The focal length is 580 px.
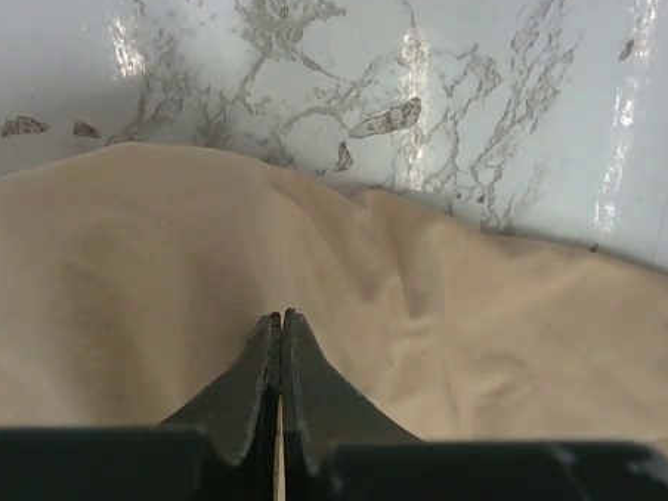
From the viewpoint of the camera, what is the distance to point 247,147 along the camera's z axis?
0.206 meters

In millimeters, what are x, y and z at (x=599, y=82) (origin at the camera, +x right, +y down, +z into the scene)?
(94, -60, 213)

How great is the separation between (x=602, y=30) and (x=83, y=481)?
0.221 meters

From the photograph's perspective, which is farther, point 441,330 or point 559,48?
point 441,330

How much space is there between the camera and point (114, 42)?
183 mm

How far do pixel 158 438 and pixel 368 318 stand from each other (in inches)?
7.23

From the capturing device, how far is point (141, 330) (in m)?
0.171

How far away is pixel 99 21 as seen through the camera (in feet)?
0.589

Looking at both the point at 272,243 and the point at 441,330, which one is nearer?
the point at 272,243

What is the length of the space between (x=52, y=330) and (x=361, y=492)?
157mm

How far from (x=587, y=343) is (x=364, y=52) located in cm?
15.7

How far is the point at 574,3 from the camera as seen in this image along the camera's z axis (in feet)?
0.653

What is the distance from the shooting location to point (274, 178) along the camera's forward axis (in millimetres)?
192

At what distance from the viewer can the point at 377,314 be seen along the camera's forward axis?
217 millimetres

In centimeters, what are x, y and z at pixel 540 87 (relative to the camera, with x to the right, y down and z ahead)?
(7.3, -5.8, 21.1)

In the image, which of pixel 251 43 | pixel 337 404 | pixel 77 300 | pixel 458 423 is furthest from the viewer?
pixel 458 423

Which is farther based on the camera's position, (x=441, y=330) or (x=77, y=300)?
(x=441, y=330)

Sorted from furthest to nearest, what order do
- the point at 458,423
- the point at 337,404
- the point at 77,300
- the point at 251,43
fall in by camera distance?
the point at 458,423
the point at 251,43
the point at 77,300
the point at 337,404

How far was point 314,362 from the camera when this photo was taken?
0.112 m

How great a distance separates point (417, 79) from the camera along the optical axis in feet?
0.667

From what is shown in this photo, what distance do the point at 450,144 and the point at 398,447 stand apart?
0.629ft

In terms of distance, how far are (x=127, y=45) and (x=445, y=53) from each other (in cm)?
10.6

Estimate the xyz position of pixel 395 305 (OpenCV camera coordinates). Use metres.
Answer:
(0.023, 0.021, 0.221)
